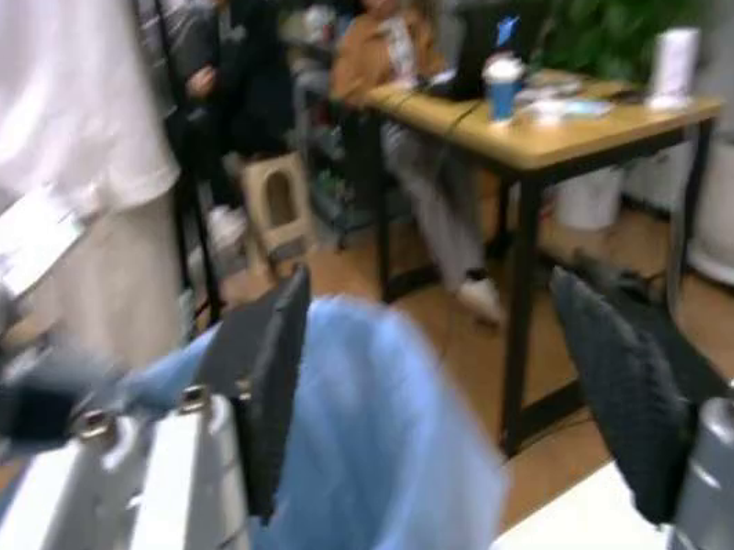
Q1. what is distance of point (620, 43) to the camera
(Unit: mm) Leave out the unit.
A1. 2122

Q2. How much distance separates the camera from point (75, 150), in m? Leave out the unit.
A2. 0.661

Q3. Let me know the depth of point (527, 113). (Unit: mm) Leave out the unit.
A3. 1369

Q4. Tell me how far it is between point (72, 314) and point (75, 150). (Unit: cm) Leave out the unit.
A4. 19.6

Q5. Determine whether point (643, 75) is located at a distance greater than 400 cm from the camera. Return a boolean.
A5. False

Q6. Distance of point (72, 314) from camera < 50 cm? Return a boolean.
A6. False

